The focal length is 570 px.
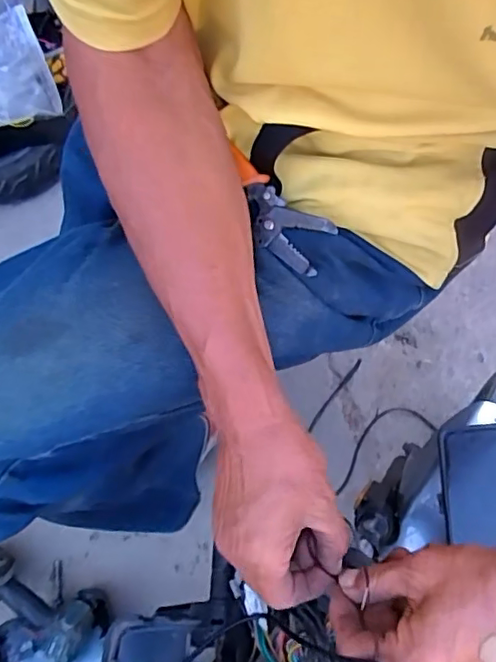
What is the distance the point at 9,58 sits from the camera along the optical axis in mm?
897

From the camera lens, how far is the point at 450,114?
32.4cm

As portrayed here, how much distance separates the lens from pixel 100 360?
0.401 metres

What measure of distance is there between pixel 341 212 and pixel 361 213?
0.015 m

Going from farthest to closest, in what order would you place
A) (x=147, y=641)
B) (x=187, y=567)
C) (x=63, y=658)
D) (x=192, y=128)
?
(x=187, y=567), (x=63, y=658), (x=147, y=641), (x=192, y=128)

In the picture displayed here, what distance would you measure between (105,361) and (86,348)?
0.052 ft

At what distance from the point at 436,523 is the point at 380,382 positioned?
1.213 feet

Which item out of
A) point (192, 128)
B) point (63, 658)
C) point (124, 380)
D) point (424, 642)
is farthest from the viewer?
point (63, 658)

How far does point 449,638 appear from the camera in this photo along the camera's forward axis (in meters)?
0.315

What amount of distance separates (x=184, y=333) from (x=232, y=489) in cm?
10.6

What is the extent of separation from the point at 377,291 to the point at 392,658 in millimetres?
246

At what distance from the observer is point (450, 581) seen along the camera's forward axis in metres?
0.331

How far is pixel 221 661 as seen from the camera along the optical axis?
1.441ft

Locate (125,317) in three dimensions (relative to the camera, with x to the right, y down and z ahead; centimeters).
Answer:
(-8.5, -1.0, 40.9)

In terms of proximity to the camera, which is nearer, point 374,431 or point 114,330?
point 114,330

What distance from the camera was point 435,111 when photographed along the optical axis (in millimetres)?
324

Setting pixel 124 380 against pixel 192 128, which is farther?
pixel 124 380

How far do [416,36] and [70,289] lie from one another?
0.277 m

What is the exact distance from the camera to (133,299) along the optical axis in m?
0.414

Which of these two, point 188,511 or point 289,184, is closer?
point 289,184

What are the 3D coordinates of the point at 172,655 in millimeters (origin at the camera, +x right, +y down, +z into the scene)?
(-61, 269, 479)

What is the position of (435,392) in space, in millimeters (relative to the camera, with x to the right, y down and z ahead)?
(337, 110, 985)

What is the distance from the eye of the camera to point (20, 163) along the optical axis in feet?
3.389
